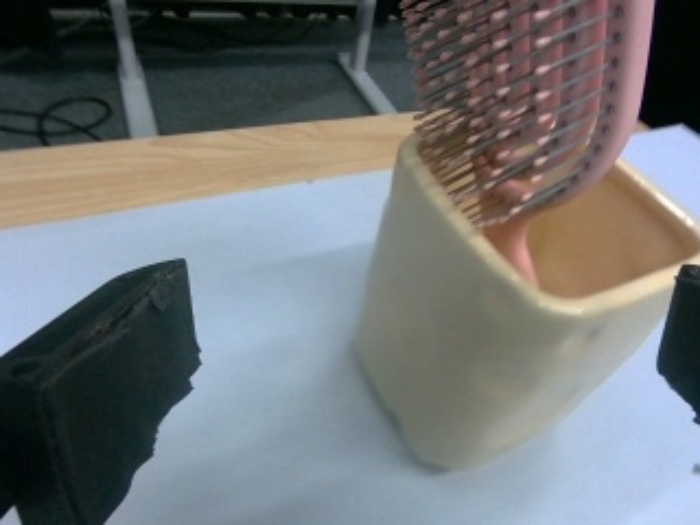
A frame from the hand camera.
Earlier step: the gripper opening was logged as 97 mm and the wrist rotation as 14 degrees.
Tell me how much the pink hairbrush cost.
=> I can't tell the hairbrush's price from the photo.
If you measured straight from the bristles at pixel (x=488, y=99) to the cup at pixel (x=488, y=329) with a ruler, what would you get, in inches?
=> ~2.3 inches
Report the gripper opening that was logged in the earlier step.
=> The gripper opening was logged as 97 mm.
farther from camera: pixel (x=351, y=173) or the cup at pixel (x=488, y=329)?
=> pixel (x=351, y=173)
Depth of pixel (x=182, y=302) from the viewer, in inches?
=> ~3.4 inches
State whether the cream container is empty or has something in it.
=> It has a pink hairbrush standing in it.
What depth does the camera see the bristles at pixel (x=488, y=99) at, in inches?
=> ~4.5 inches
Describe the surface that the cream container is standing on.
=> A white sheet on a wooden table
